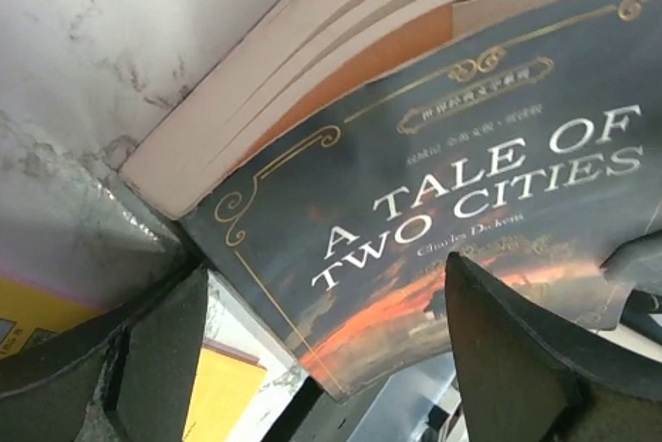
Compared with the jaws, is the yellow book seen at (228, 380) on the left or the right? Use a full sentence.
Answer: Measured against the claw, the yellow book seen at (228, 380) lies left.
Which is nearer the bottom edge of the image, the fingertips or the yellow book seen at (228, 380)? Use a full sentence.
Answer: The yellow book seen at (228, 380) is closer to the bottom edge than the fingertips.
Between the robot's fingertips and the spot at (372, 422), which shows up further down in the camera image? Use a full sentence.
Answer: The spot at (372, 422) is further down in the camera image.
